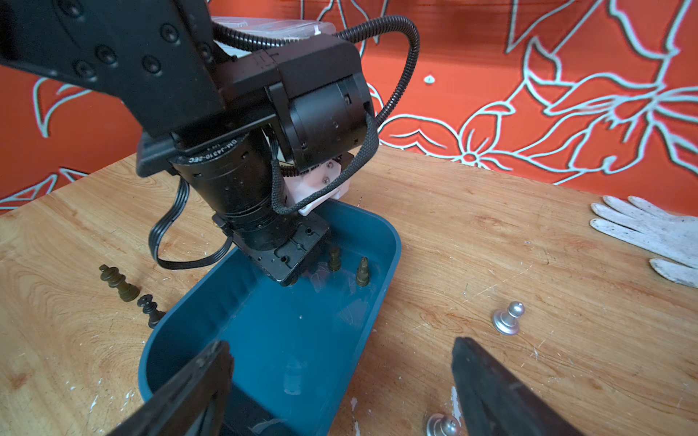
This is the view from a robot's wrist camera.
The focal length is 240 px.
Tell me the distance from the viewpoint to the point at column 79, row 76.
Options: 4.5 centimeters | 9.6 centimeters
9.6 centimeters
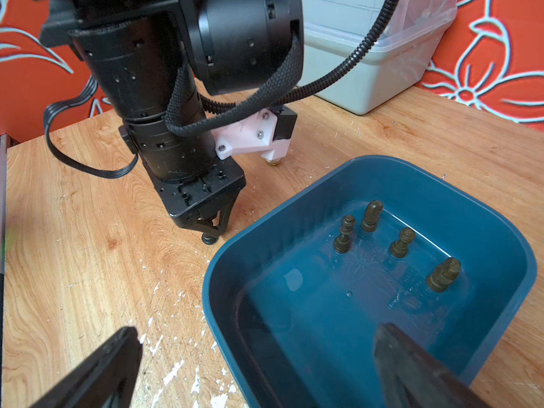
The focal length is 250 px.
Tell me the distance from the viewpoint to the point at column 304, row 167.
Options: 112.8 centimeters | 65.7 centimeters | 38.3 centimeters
38.3 centimeters
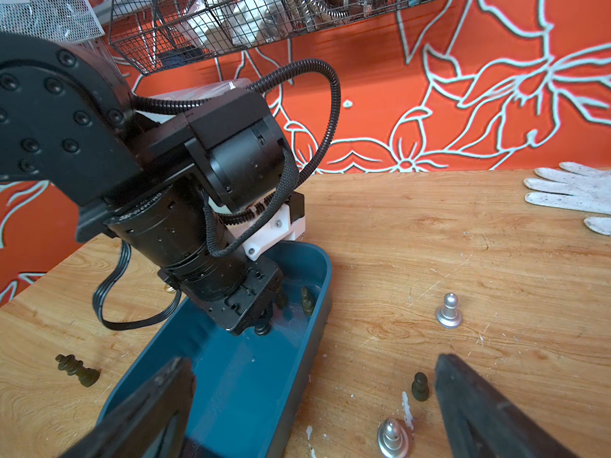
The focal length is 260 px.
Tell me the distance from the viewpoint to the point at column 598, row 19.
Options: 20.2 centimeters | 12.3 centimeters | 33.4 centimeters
33.4 centimeters
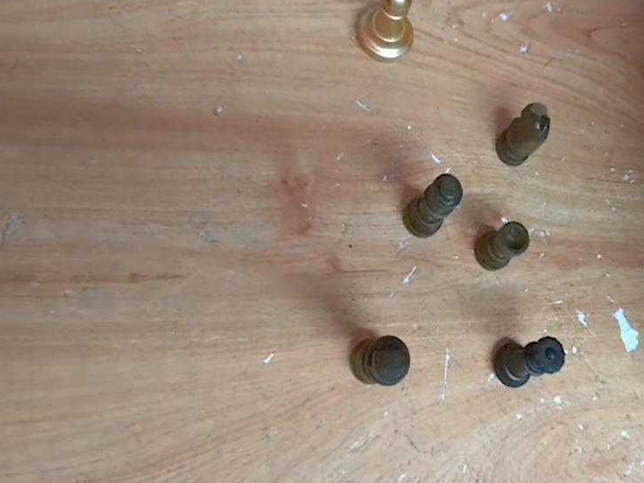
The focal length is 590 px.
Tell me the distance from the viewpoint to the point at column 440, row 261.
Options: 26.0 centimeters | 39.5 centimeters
26.0 centimeters
